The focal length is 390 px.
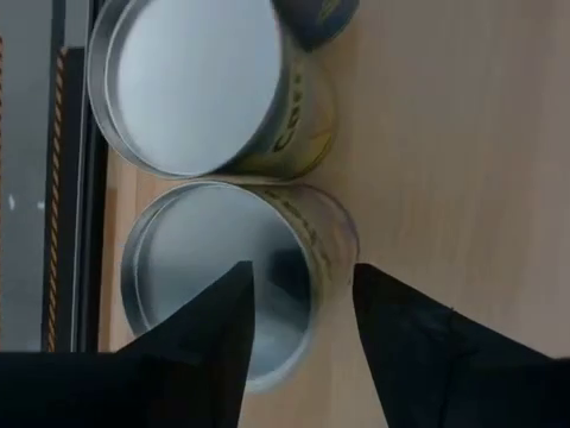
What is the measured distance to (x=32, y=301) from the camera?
1.596 metres

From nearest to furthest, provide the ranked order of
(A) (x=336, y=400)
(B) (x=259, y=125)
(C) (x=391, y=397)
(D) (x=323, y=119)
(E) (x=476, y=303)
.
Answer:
1. (C) (x=391, y=397)
2. (B) (x=259, y=125)
3. (D) (x=323, y=119)
4. (E) (x=476, y=303)
5. (A) (x=336, y=400)

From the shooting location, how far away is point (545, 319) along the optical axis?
0.174 metres

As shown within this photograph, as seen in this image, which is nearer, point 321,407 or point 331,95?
point 331,95

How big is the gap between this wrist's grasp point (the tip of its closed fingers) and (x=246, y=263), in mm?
20

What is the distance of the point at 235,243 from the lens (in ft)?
0.369

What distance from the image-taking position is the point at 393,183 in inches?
7.46

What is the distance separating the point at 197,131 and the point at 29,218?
178.1 cm

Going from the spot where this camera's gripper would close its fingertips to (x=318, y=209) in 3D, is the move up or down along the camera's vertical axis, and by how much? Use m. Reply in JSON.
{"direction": "up", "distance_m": 0.022}

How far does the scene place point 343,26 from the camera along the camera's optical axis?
190 mm

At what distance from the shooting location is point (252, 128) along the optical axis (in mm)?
108

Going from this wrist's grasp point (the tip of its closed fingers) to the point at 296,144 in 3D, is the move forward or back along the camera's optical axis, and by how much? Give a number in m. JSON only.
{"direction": "forward", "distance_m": 0.032}

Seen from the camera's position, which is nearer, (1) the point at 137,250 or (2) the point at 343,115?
(1) the point at 137,250

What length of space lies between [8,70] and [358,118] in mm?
1855

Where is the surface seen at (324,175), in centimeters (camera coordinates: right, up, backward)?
(2.0, 2.0, -19.9)

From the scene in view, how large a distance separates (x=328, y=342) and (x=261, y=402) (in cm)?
5.6

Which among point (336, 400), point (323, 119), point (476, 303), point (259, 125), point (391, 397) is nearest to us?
point (391, 397)

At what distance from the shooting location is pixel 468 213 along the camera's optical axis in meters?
0.180

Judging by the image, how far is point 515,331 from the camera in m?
0.178

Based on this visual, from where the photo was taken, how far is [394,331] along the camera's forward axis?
0.265 ft

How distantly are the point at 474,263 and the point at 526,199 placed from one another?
0.119 ft

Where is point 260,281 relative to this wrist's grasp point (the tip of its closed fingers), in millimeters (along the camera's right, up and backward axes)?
(-15, 1, -2)

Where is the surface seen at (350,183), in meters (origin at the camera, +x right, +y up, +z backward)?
(0.033, 0.015, -0.196)

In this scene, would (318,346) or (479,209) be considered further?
(318,346)

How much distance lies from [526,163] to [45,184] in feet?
5.652

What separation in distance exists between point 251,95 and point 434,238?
12.0 cm

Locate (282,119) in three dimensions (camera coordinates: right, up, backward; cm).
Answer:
(-0.1, 2.8, -11.6)
